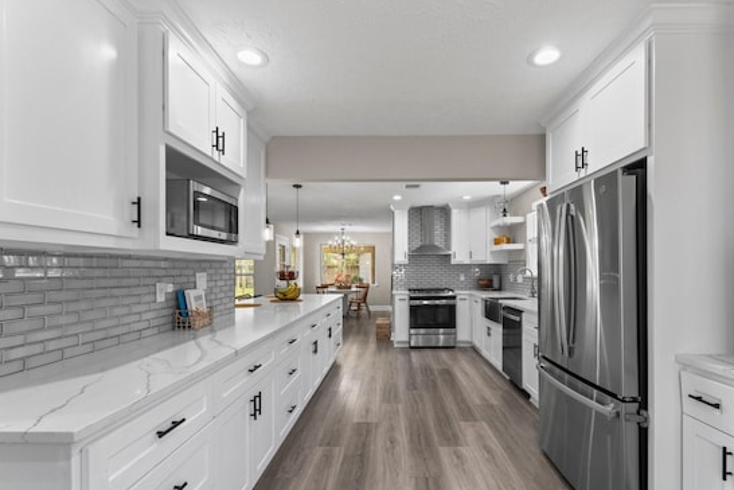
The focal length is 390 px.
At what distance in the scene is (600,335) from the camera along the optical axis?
180 centimetres

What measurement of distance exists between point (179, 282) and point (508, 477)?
2297 millimetres

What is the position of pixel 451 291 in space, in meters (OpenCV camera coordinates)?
(1.40, 0.77, 6.29)

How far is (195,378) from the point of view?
54.5 inches

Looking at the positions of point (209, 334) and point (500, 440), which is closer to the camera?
point (209, 334)

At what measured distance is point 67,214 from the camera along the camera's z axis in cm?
128

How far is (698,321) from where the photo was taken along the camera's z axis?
1607 mm

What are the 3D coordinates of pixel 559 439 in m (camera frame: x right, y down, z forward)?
(1.15, 1.15, 2.19)

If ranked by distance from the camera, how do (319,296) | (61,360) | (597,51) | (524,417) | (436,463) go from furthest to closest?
(319,296) → (524,417) → (436,463) → (597,51) → (61,360)

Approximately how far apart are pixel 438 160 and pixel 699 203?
1876 millimetres

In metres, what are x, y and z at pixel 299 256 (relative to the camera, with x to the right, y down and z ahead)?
(-1.99, 0.36, 11.58)

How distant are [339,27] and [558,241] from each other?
1.62 m

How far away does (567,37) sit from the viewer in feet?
6.15

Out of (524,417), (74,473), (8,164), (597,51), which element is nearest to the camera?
(74,473)

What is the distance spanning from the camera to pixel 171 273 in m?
2.33

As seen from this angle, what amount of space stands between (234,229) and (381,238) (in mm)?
9753

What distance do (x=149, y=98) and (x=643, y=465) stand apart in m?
2.64

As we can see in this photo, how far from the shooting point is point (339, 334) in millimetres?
5157

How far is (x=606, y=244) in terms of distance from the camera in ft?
5.79

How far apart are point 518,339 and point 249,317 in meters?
2.59

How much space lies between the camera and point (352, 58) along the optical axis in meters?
2.10

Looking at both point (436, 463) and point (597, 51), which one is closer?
point (597, 51)

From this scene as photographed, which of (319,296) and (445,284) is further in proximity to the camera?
(445,284)
